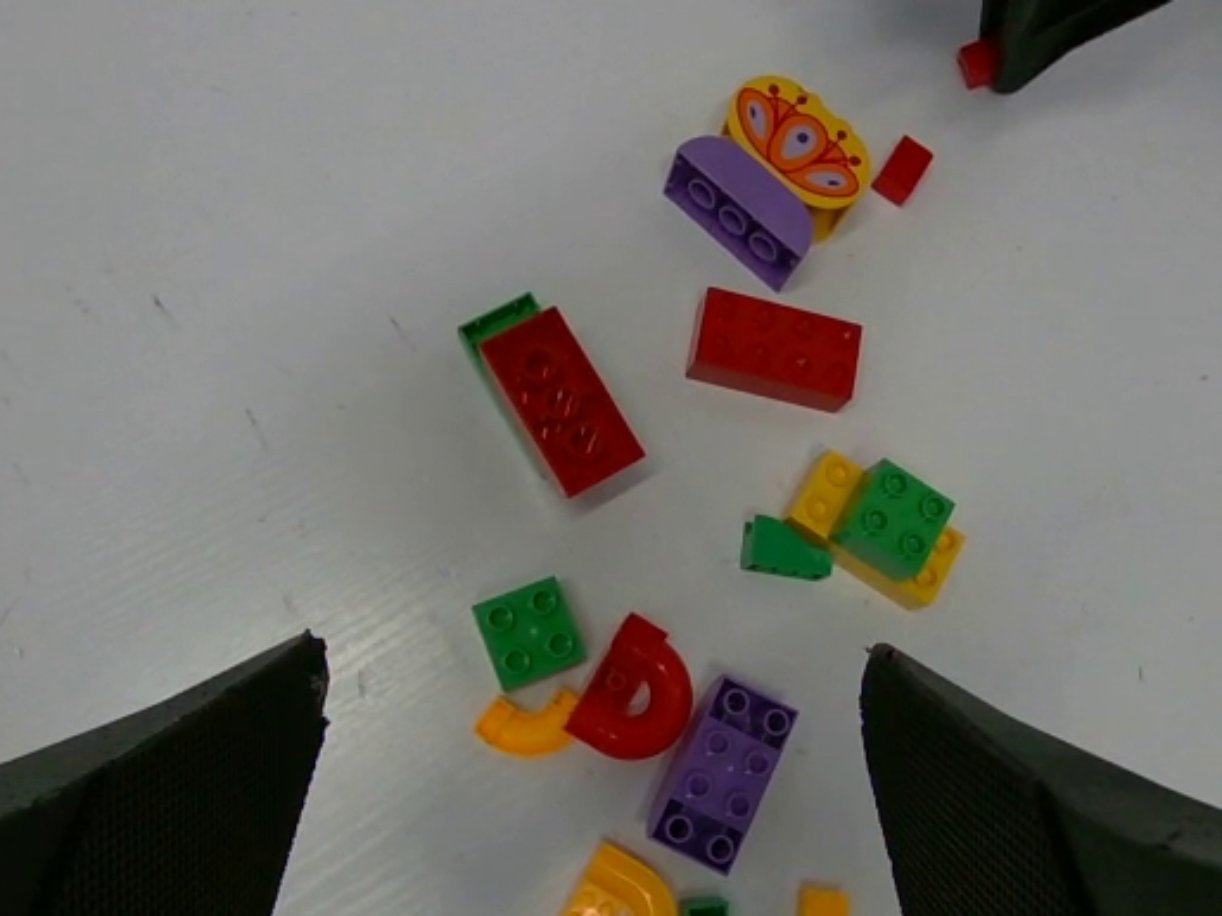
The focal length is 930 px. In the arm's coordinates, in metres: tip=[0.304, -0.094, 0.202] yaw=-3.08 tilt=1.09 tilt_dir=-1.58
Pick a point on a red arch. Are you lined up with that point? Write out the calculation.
Red arch: at (634, 687)
Where the gripper would land if lowered vertically: (539, 704)
Offset right in the picture ~ 0.033 m
Offset up in the picture ~ 0.006 m
Picture right, in the arm's axes = (cos(yaw), sin(yaw)) = (cos(-3.08), sin(-3.08)) = (-0.998, -0.062)
Picture up, in the arm's axes = (-sin(yaw), cos(yaw)) = (0.062, -0.998)
Move = offset right * picture right + offset up * picture up = 0.033 * (-0.998, -0.062) + 0.006 * (0.062, -0.998) = (-0.033, -0.008) m
Goal = tip + move = (0.304, -0.094) + (-0.033, -0.008) = (0.271, -0.102) m
Distance to move = sqrt((-0.033)**2 + (-0.008)**2) = 0.034 m
Lined up (within 0.02 m)? 0.034 >= 0.02, so no
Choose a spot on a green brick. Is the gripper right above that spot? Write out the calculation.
Green brick: at (895, 516)
Where the gripper would land if lowered vertically: (539, 704)
Offset right in the picture ~ 0.124 m
Offset up in the picture ~ 0.067 m
Picture right, in the arm's axes = (cos(yaw), sin(yaw)) = (cos(-3.08), sin(-3.08)) = (-0.998, -0.062)
Picture up, in the arm's axes = (-sin(yaw), cos(yaw)) = (0.062, -0.998)
Move = offset right * picture right + offset up * picture up = 0.124 * (-0.998, -0.062) + 0.067 * (0.062, -0.998) = (-0.120, -0.075) m
Goal = tip + move = (0.304, -0.094) + (-0.120, -0.075) = (0.184, -0.169) m
Distance to move = sqrt((-0.120)**2 + (-0.075)**2) = 0.142 m
Lined up (within 0.02 m)? 0.142 >= 0.02, so no
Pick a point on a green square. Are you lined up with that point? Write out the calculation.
Green square: at (527, 630)
Where the gripper would land if lowered vertically: (539, 704)
Offset right in the picture ~ -0.005 m
Offset up in the picture ~ 0.025 m
Picture right, in the arm's axes = (cos(yaw), sin(yaw)) = (cos(-3.08), sin(-3.08)) = (-0.998, -0.062)
Picture up, in the arm's axes = (-sin(yaw), cos(yaw)) = (0.062, -0.998)
Move = offset right * picture right + offset up * picture up = -0.005 * (-0.998, -0.062) + 0.025 * (0.062, -0.998) = (0.007, -0.025) m
Goal = tip + move = (0.304, -0.094) + (0.007, -0.025) = (0.311, -0.119) m
Distance to move = sqrt(0.007**2 + (-0.025)**2) = 0.026 m
Lined up (within 0.02 m)? 0.026 >= 0.02, so no
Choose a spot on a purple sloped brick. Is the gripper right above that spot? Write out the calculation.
Purple sloped brick: at (739, 210)
Where the gripper would land if lowered vertically: (539, 704)
Offset right in the picture ~ 0.070 m
Offset up in the picture ~ 0.189 m
Picture right, in the arm's axes = (cos(yaw), sin(yaw)) = (cos(-3.08), sin(-3.08)) = (-0.998, -0.062)
Picture up, in the arm's axes = (-sin(yaw), cos(yaw)) = (0.062, -0.998)
Move = offset right * picture right + offset up * picture up = 0.070 * (-0.998, -0.062) + 0.189 * (0.062, -0.998) = (-0.058, -0.193) m
Goal = tip + move = (0.304, -0.094) + (-0.058, -0.193) = (0.246, -0.287) m
Distance to move = sqrt((-0.058)**2 + (-0.193)**2) = 0.202 m
Lined up (within 0.02 m)? 0.202 >= 0.02, so no
